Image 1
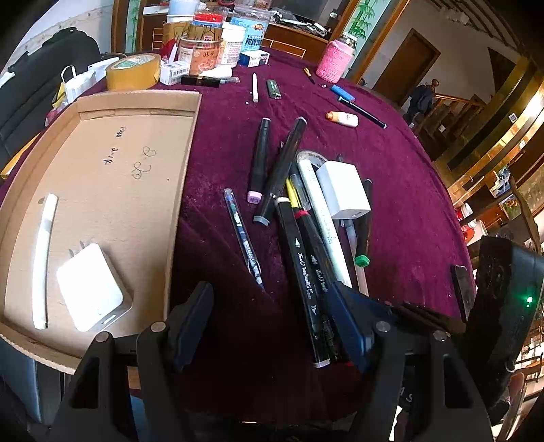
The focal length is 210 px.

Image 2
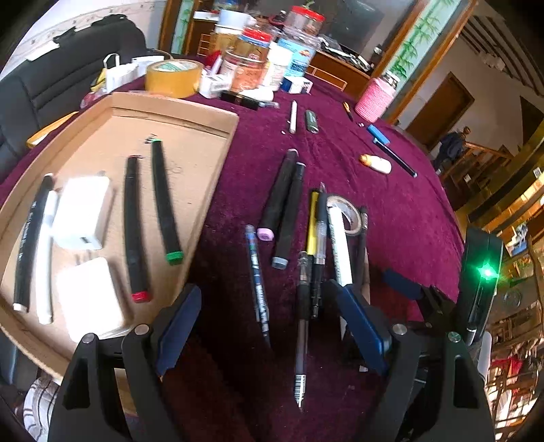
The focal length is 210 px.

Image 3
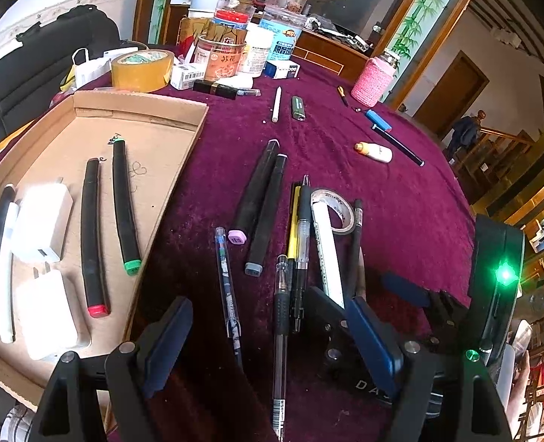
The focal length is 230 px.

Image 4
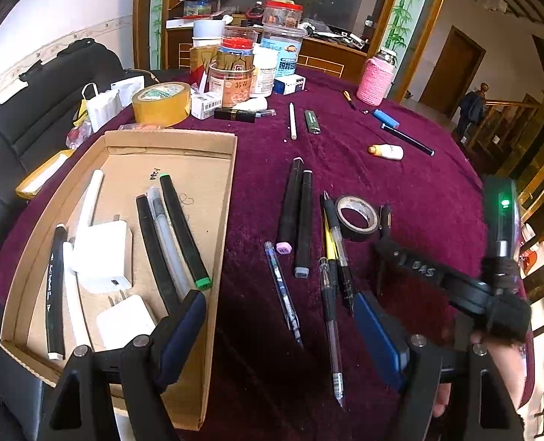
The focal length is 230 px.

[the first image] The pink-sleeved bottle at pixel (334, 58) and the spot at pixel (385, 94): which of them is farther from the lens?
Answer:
The spot at pixel (385, 94)
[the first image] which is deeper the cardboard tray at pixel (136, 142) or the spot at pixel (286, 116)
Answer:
The spot at pixel (286, 116)
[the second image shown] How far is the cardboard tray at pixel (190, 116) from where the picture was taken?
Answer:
23.0cm
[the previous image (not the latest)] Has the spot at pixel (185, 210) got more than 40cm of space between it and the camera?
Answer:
Nope
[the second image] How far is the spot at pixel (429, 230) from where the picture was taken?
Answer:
33.9cm
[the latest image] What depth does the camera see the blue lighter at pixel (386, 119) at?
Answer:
48.9cm
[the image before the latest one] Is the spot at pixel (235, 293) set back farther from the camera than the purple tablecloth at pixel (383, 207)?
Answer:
Nope
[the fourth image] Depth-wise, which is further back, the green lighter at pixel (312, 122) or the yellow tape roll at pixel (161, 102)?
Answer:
The green lighter
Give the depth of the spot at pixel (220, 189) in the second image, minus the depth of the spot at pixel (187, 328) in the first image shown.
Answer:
13.6cm
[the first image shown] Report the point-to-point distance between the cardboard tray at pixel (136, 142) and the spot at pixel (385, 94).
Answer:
528.7cm
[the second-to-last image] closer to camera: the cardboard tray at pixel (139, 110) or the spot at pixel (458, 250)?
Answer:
The cardboard tray at pixel (139, 110)
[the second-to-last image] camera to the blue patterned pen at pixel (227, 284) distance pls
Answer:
16.1cm
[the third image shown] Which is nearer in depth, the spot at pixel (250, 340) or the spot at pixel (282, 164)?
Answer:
The spot at pixel (250, 340)
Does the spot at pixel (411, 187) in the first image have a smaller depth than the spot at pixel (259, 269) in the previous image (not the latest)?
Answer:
Nope
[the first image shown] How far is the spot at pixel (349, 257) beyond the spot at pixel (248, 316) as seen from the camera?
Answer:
6.2cm
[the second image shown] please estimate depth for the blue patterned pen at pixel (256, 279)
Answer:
16.9cm
